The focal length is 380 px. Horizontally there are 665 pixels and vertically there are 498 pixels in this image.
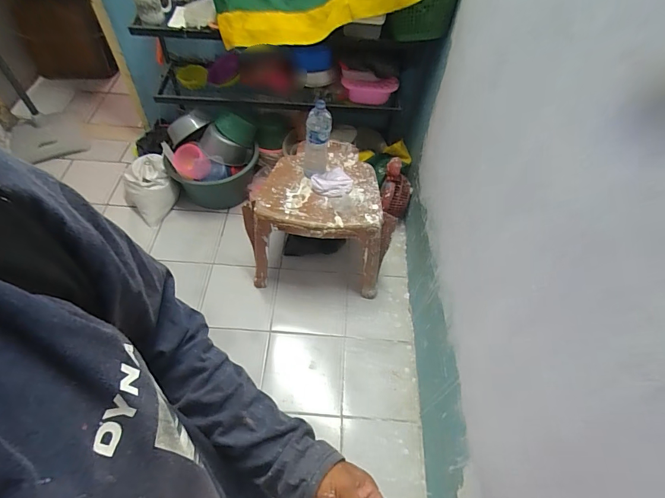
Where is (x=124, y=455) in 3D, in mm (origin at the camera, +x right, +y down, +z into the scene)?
(-113, 113, 207)

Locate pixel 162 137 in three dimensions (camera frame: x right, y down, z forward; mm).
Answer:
(-849, -559, 1901)

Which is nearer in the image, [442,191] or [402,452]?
[402,452]

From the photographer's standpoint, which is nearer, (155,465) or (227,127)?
(155,465)

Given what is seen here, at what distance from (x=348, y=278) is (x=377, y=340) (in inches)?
11.20

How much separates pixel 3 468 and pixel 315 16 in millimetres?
1602

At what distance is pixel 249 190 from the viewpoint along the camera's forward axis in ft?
6.397

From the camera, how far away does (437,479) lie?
1.050 m

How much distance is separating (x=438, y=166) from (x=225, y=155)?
1.000m

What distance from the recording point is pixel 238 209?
77.56 inches

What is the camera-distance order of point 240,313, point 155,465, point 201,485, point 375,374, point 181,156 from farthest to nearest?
point 181,156 > point 240,313 > point 375,374 > point 201,485 > point 155,465

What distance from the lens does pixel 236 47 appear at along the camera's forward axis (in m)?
1.417

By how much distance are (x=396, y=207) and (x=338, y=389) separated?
2.839 feet

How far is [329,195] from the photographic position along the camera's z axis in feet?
4.912

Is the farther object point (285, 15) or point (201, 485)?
point (285, 15)

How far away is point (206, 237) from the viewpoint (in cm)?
194.3

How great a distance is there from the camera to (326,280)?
66.82 inches

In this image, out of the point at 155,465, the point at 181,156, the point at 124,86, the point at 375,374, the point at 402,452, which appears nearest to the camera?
the point at 155,465

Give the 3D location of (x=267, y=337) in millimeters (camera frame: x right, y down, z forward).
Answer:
(-270, 369, 1588)

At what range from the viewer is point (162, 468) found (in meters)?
0.220

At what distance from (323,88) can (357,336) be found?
1.095 m

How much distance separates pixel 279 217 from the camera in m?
1.363

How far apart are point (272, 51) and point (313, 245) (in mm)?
820
